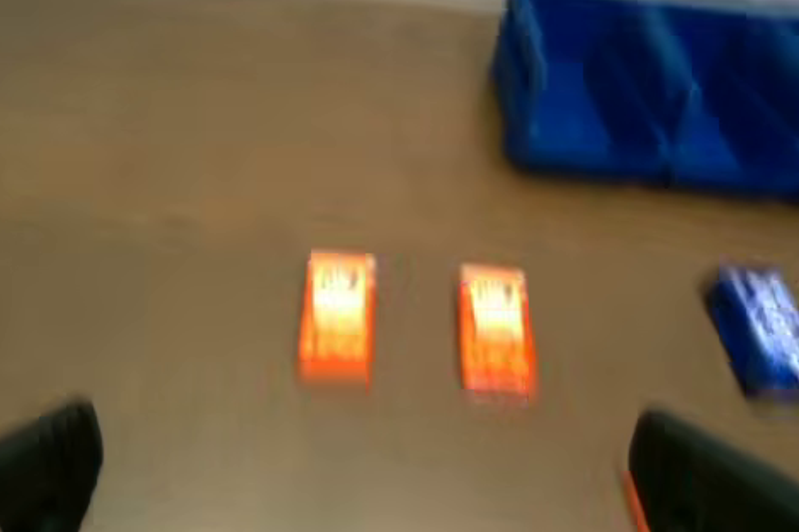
Say whether the orange box at <340, 277> is left of the gripper.
1. Yes
2. No
-> 1
Determine the axial distance between the fingertips and the orange box at <340, 277>.
1. 103 millimeters
2. 196 millimeters
3. 374 millimeters
-> 2
